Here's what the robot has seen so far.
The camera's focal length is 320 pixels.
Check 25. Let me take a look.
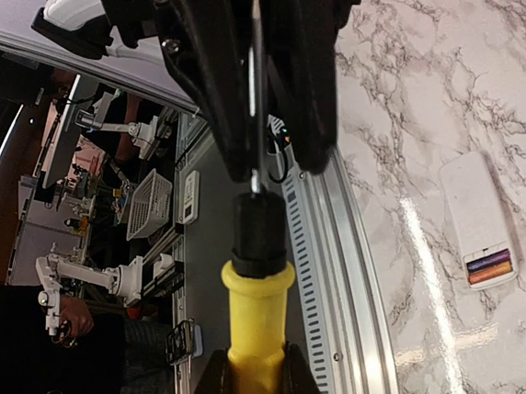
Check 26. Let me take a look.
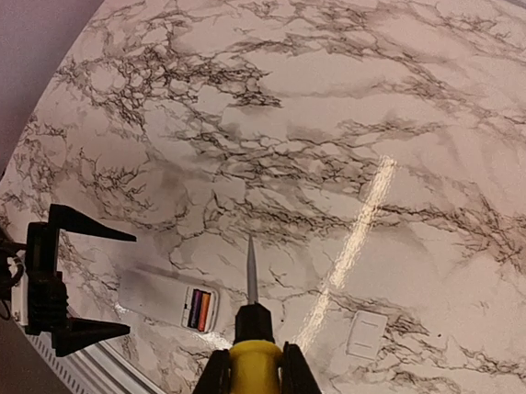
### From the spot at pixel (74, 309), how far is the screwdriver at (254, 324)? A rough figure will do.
424 millimetres

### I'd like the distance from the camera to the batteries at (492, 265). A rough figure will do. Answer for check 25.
235 millimetres

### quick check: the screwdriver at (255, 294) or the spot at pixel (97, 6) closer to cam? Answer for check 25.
the screwdriver at (255, 294)

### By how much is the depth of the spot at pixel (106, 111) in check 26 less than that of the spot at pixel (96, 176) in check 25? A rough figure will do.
2703 millimetres

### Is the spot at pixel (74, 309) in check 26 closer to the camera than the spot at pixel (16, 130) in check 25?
yes

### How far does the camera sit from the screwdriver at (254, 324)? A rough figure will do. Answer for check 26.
100 millimetres

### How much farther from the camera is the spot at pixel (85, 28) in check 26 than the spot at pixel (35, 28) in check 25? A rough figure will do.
296 millimetres

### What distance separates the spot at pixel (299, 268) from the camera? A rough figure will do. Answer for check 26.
327 millimetres

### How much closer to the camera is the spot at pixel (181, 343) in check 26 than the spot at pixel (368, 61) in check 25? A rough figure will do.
102 millimetres

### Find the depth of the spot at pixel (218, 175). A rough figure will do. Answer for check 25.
738 millimetres

